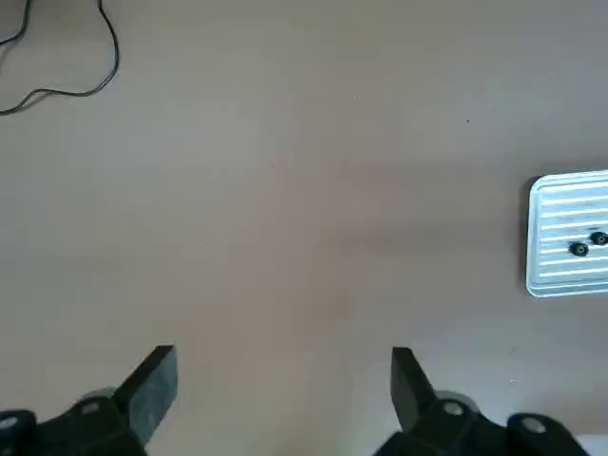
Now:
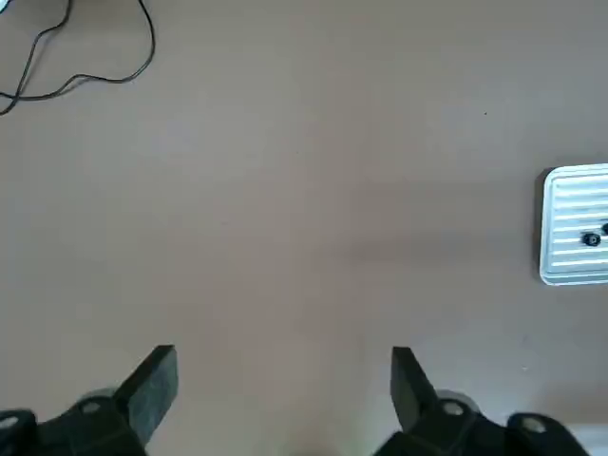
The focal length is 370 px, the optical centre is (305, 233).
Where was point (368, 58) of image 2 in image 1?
[342, 65]
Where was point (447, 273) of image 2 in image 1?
[431, 286]
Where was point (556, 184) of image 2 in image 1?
[542, 193]
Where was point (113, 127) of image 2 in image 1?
[79, 143]
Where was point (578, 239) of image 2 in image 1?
[565, 249]
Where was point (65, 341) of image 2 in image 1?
[38, 363]
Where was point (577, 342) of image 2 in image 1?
[565, 353]
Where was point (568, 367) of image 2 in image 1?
[557, 378]
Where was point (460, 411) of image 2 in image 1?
on the gripper
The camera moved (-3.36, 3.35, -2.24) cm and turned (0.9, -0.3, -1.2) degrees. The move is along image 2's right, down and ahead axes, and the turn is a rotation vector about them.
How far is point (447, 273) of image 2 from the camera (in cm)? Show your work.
Same point in image 1: (431, 286)
Lens distortion: small
Corrected for the turn = (431, 286) rotated by (-0.9, 0.3, 1.2) degrees = (432, 295)
Shift in y = 295 - 273 = 22 px
Pixels from centre = 295 - 233 = 62 px
Depth = (focal length * move down - pixels from centre * move ahead) / shift = (370 * 3.35 - 62 * (-2.24)) / 22 = (1239.5 - (-138.88)) / 22 = 1378.38 / 22 = 62.7 cm
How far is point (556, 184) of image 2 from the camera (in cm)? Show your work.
Same point in image 1: (542, 193)
Lens distortion: small
Corrected for the turn = (542, 193) rotated by (-0.9, 0.3, 1.2) degrees = (545, 204)
Shift in y = 204 - 184 = 20 px
Pixels from centre = 204 - 233 = -29 px
Depth = (focal length * move down - pixels from centre * move ahead) / shift = (370 * 3.35 - (-29) * (-2.24)) / 20 = (1239.5 - 64.96) / 20 = 1174.54 / 20 = 58.7 cm
